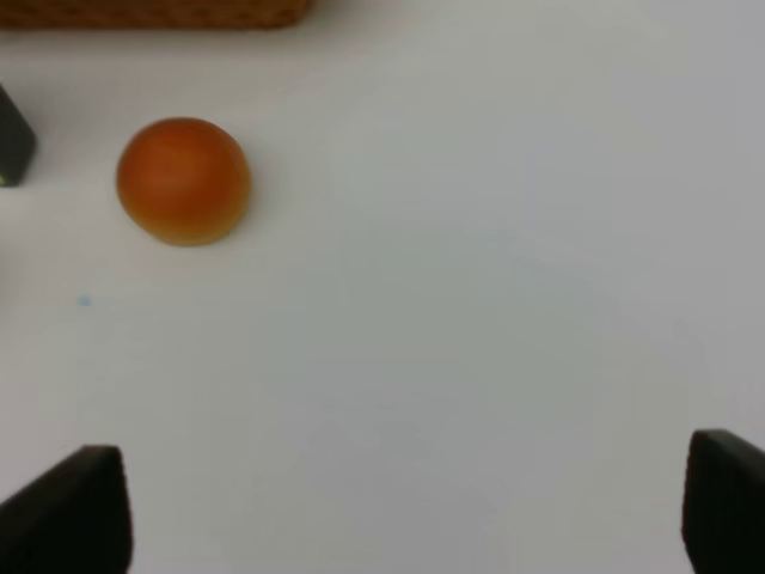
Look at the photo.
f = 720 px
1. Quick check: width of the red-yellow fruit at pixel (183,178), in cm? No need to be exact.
6cm.
